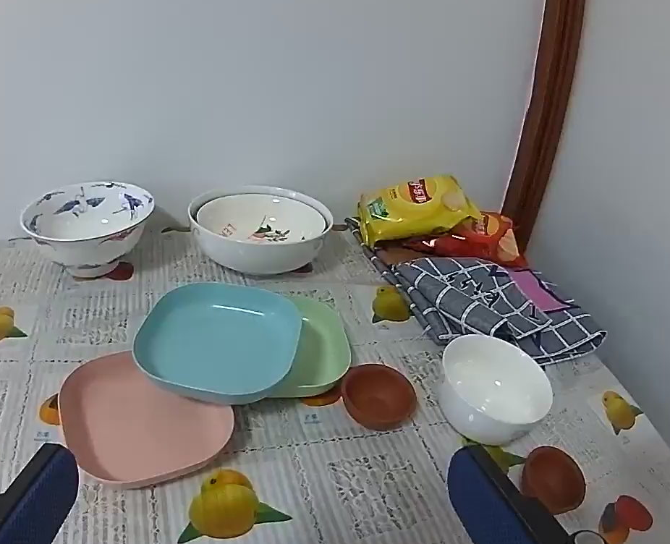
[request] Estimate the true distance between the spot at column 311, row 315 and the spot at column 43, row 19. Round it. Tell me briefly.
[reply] That's roughly 21 inches.
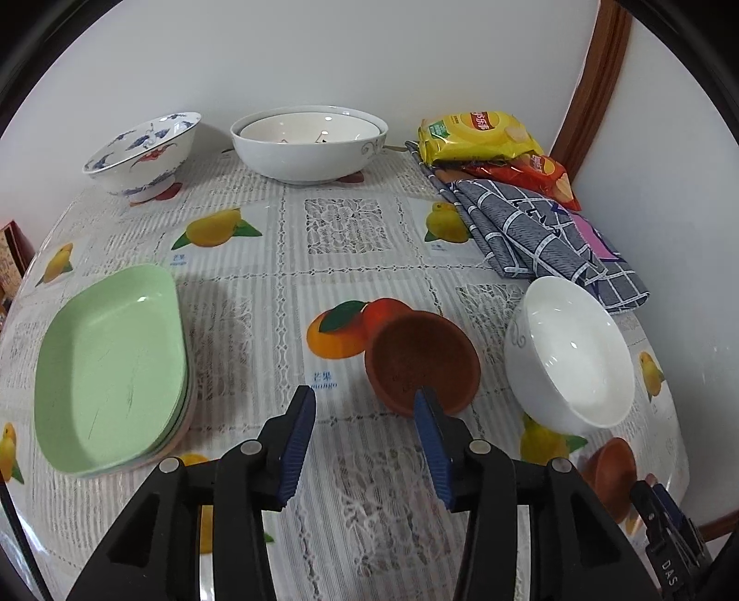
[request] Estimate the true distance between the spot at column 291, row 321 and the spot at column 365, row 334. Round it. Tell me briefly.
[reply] That's roughly 2 inches.
